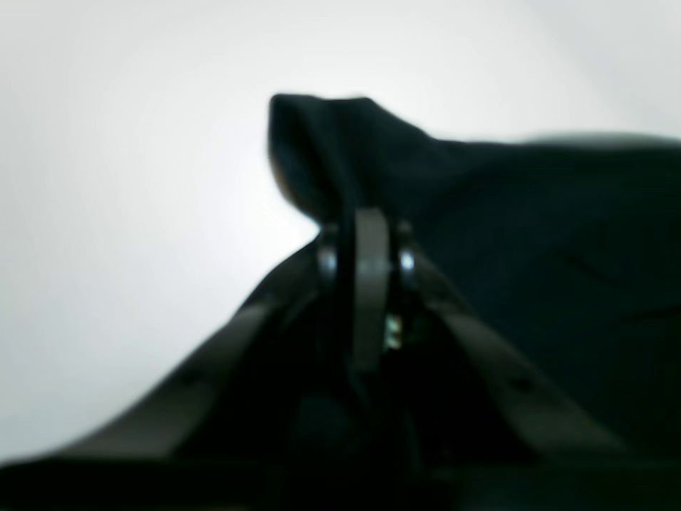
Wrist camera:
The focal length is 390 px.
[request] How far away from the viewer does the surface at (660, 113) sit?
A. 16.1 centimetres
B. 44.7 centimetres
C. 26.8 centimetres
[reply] A
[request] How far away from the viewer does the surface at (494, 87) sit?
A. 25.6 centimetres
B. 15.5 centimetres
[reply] B
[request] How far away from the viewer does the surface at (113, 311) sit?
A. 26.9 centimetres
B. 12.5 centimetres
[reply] B
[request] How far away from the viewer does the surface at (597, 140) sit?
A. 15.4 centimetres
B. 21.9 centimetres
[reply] A
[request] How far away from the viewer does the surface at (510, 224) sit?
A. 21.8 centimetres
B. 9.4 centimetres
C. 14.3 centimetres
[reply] C
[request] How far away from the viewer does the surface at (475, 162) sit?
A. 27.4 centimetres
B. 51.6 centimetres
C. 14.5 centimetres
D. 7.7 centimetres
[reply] C
